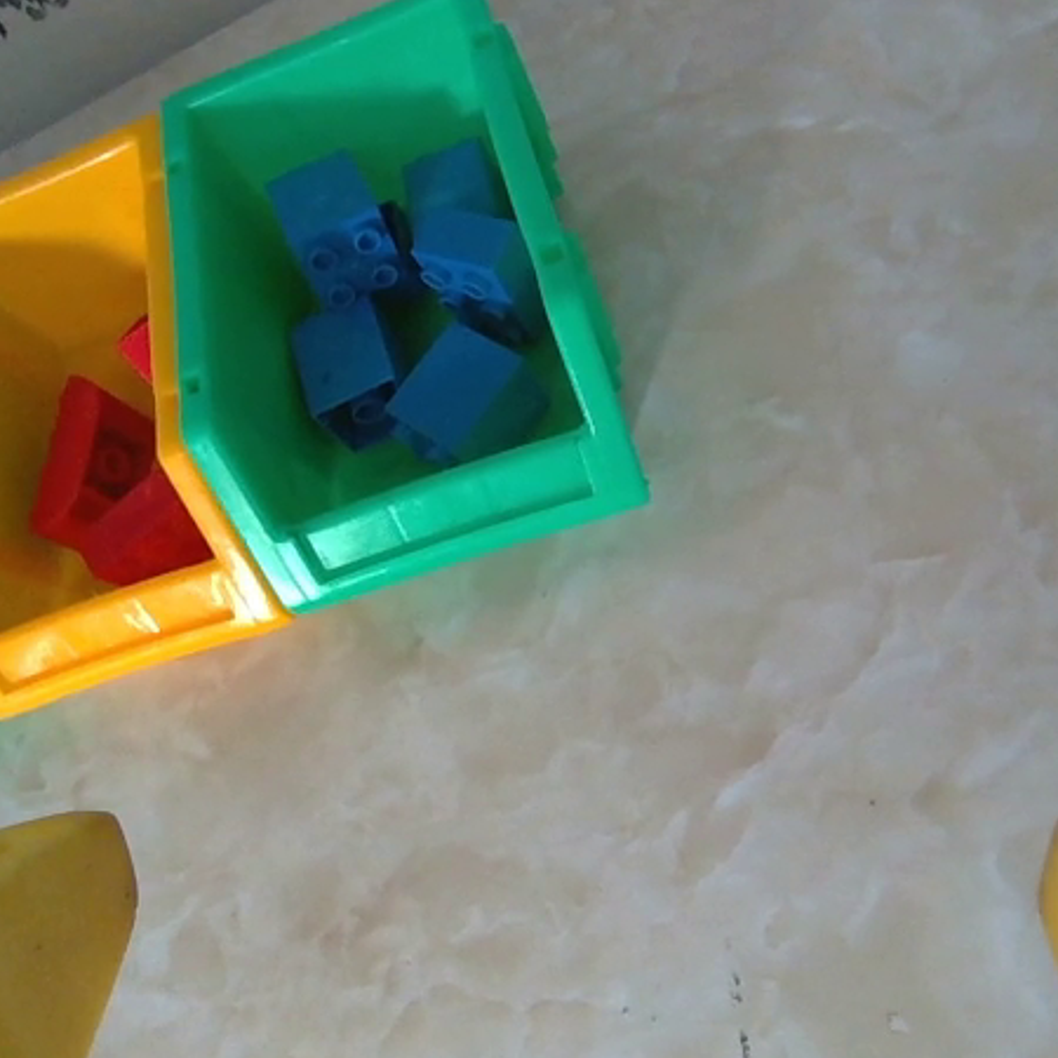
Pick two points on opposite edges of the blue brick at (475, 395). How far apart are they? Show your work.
True span ≈ 4.4 cm
Edges: (428, 459), (510, 350)
Span in pixels = √((510 − 428)² + (459 − 350)²) = 136 px
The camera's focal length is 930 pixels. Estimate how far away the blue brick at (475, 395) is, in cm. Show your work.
Depth = focal length × true span / span in pixels = 930 × 4.4 / 136 = 30.1 cm
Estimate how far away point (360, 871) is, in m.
0.291
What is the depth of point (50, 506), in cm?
32.9
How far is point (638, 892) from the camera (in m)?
0.267
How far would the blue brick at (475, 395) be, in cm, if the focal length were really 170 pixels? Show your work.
Depth = focal length × true span / span in pixels = 170 × 4.4 / 136 = 5.5 cm
